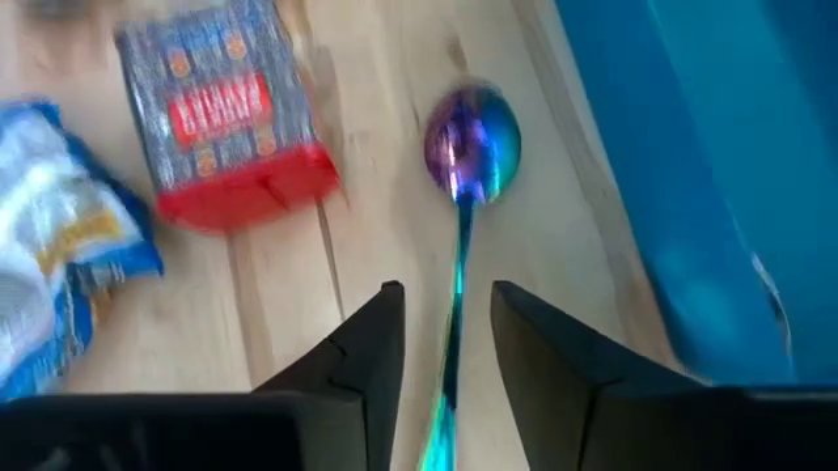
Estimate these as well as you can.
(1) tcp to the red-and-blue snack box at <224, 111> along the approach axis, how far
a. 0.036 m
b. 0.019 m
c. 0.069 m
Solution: c
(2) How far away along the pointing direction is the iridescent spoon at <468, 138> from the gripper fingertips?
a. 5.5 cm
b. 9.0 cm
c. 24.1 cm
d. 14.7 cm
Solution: b
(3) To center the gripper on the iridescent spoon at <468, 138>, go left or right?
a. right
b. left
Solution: a
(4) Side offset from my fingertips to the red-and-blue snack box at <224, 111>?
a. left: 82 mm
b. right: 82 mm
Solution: a
